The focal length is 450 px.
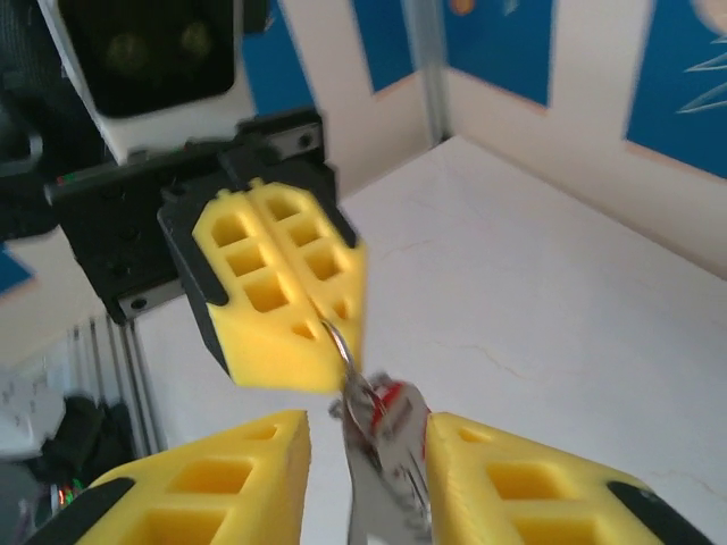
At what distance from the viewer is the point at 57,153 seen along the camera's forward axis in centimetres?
20.8

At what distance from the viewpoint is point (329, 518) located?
48.1 cm

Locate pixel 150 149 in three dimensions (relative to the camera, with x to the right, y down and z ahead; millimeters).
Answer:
(-70, -41, 148)

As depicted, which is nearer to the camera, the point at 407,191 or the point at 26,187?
the point at 26,187

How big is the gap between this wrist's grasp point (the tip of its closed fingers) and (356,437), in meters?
0.040

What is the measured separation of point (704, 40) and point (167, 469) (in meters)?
0.583

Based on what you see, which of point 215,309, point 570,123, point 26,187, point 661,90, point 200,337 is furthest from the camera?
point 200,337

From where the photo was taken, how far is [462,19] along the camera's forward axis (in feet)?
2.358

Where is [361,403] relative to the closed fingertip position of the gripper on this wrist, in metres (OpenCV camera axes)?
(-0.001, 0.004, 0.034)

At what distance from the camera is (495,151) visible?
0.830 metres

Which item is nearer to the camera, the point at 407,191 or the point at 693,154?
the point at 693,154

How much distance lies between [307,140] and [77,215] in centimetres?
8.6

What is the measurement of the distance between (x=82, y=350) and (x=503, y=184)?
2.525 ft

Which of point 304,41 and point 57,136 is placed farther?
point 304,41

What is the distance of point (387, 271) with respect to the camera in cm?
69.9

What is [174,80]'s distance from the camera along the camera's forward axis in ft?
0.403

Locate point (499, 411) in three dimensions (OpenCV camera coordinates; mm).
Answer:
(159, 161, 513)

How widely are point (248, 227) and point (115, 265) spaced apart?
0.055 metres

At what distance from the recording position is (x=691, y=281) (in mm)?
557

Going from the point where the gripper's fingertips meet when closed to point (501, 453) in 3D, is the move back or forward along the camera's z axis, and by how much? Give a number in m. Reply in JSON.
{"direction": "back", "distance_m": 0.022}

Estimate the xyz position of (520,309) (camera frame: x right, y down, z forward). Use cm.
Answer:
(21.3, 4.9, 59.4)

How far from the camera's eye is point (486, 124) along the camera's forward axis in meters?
0.813

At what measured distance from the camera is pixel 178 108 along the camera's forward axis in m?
0.136

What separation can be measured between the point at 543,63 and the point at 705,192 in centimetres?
27.1

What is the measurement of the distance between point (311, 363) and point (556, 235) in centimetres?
62.7

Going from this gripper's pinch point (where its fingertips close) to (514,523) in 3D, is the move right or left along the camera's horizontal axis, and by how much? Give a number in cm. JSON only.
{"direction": "right", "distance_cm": 1.8}

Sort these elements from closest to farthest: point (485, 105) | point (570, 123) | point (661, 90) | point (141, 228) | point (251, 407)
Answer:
point (141, 228), point (661, 90), point (251, 407), point (570, 123), point (485, 105)
